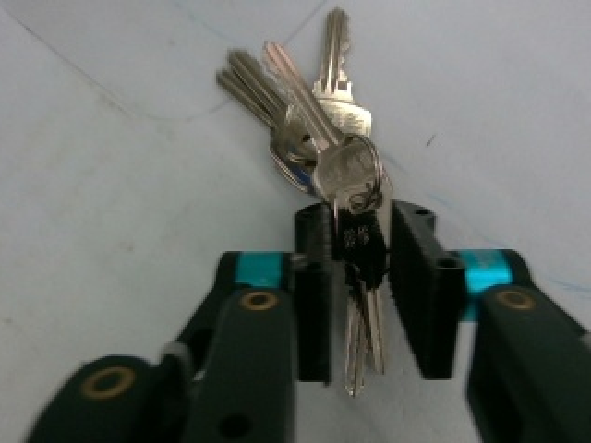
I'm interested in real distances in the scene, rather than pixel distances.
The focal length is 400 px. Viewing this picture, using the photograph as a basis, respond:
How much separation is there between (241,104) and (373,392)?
3.65 inches

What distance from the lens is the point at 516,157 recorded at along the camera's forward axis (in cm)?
11.3

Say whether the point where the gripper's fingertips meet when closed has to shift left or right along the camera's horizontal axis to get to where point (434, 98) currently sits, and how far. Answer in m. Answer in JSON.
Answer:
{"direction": "right", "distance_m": 0.026}

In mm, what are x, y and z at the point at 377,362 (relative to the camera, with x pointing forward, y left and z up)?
(108, -22, -38)

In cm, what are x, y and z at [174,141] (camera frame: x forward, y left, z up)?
(12.6, 3.7, 2.5)

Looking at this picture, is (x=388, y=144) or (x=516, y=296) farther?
(x=388, y=144)

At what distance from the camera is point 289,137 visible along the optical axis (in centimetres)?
11.3

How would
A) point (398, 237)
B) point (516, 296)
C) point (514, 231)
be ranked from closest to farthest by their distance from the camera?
point (516, 296), point (398, 237), point (514, 231)

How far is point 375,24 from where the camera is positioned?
0.407 feet

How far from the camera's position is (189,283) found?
0.390ft

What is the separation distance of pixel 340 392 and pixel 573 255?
75mm

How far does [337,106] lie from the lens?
11.9 centimetres

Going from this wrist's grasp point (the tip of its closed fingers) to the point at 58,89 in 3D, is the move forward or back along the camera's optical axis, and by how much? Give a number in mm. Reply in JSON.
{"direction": "forward", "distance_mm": 22}

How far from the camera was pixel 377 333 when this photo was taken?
0.340ft

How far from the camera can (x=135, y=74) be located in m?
0.13

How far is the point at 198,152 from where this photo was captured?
0.12 meters

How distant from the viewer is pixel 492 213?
0.11 meters

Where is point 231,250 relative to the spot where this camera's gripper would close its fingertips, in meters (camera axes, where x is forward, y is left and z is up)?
(0.007, 0.034, -0.002)

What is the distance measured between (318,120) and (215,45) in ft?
0.17

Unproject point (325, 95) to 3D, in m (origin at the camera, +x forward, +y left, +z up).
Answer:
(0.120, -0.009, 0.038)

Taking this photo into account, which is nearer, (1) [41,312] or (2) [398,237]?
(2) [398,237]

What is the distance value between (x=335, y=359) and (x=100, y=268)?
0.243 ft

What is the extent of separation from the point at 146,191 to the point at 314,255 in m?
0.07

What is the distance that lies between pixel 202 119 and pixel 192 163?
0.01 meters

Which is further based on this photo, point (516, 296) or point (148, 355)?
point (148, 355)

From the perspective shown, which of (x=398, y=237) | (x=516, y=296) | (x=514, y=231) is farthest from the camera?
(x=514, y=231)

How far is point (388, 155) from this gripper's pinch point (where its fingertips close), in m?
0.03
